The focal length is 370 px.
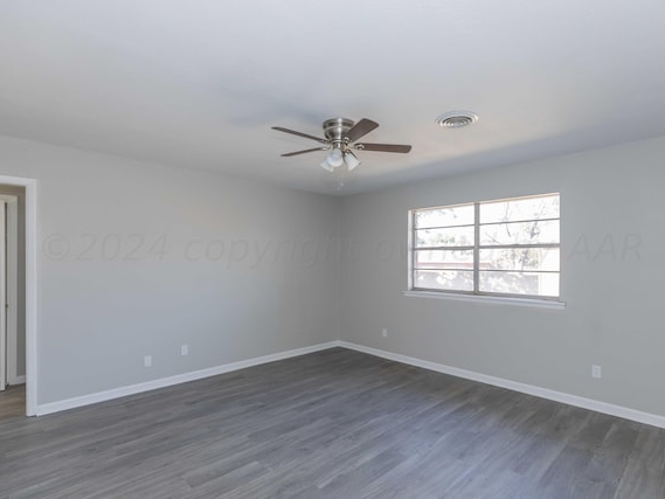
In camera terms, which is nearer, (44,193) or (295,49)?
(295,49)

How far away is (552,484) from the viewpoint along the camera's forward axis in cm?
242

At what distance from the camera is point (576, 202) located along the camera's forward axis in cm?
370

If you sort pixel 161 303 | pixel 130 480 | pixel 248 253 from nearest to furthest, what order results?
1. pixel 130 480
2. pixel 161 303
3. pixel 248 253

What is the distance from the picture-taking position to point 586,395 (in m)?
3.60

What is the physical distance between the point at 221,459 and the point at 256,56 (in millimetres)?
2724

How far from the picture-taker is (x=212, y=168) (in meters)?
4.50

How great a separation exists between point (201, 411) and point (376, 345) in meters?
2.83

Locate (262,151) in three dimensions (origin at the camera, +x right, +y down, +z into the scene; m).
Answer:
(-0.70, -0.98, 3.72)

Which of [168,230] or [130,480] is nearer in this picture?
[130,480]

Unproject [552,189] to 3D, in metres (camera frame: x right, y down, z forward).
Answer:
(2.34, -0.63, 3.87)

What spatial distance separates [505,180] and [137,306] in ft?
14.5

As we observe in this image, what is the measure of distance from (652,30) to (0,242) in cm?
580

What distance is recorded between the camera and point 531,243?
13.5 ft

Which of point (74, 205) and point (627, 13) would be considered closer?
point (627, 13)

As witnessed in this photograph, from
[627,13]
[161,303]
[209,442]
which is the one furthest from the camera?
[161,303]

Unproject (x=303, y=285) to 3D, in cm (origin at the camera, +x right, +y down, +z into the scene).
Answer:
(-45, 56, 575)

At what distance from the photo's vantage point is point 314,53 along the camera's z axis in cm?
194

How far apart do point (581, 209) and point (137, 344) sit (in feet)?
16.1

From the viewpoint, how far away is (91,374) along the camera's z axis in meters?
3.83

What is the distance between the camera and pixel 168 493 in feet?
7.70

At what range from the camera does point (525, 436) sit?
3053mm

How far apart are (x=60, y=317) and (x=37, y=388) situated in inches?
26.2
